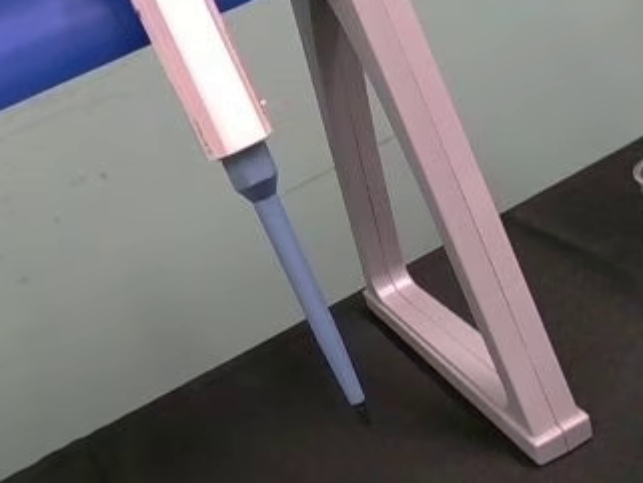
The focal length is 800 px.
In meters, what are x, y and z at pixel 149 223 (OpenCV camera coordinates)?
(-0.152, -0.016, 0.688)

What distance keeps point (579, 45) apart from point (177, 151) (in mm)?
428

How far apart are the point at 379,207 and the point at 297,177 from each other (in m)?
0.357

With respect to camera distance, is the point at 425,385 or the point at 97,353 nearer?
the point at 425,385

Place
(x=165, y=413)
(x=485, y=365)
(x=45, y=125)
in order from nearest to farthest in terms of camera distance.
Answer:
(x=485, y=365)
(x=165, y=413)
(x=45, y=125)

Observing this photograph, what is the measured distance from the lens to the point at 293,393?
0.394m

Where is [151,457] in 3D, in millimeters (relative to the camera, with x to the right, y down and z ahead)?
(-84, 106, 386)

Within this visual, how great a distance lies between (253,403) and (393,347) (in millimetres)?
75

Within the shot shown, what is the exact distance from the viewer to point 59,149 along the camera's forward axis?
637 millimetres

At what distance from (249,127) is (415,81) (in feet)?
0.237

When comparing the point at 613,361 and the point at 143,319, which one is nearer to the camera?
the point at 613,361

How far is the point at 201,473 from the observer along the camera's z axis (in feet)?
1.196

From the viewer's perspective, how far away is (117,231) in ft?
2.231

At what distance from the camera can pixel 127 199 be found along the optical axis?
2.210ft

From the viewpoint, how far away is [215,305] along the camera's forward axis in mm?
735

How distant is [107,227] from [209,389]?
0.300 metres

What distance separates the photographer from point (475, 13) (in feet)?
2.487

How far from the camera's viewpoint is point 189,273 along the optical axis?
0.717 m

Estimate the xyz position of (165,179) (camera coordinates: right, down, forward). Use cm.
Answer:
(-13.6, -5.4, 68.1)

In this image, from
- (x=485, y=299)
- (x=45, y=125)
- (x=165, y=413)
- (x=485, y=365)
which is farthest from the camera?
(x=45, y=125)

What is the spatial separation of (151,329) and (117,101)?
0.211 metres

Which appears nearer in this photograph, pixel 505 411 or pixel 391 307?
pixel 505 411

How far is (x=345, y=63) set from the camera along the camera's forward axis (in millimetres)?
335
